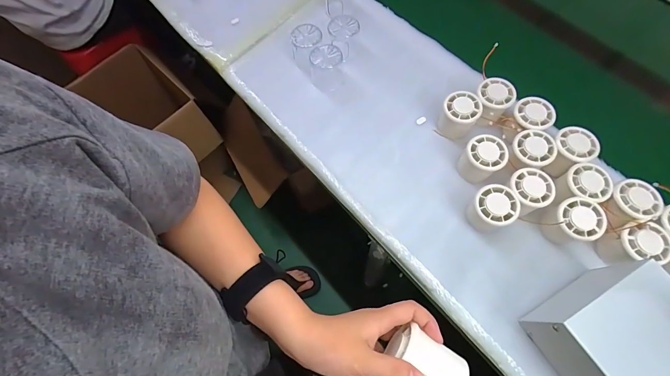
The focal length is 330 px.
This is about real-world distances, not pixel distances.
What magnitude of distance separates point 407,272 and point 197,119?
2.932 ft

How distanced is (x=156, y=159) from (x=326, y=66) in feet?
1.26

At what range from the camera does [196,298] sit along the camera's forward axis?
0.19 metres

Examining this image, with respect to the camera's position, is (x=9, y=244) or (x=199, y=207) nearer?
(x=9, y=244)

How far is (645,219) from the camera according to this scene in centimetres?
41.3

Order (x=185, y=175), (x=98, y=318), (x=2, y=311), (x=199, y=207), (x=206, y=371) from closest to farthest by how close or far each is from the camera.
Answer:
(x=2, y=311) < (x=98, y=318) < (x=206, y=371) < (x=185, y=175) < (x=199, y=207)

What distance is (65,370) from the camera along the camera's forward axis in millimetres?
133

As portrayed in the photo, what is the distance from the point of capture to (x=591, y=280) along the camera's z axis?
1.421ft

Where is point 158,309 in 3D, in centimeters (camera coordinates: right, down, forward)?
(-8.9, 6.1, 16.5)

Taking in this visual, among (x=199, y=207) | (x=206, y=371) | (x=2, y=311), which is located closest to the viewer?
(x=2, y=311)

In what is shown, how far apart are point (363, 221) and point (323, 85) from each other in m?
0.25

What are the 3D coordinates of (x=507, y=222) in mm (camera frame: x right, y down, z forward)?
(224, 44, 423)

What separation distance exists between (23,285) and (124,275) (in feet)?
0.12

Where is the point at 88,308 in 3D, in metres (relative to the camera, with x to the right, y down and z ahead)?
(-0.111, 0.054, 0.148)

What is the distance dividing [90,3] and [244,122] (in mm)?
557

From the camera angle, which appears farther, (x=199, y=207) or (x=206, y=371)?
(x=199, y=207)

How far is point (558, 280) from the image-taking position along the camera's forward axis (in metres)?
0.45

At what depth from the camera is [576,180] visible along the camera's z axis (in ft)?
1.45

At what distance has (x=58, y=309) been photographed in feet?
0.47

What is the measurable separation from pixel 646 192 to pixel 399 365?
41.6cm

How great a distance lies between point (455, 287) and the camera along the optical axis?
17.74 inches

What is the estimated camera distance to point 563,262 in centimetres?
45.4

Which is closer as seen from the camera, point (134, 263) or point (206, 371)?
point (134, 263)
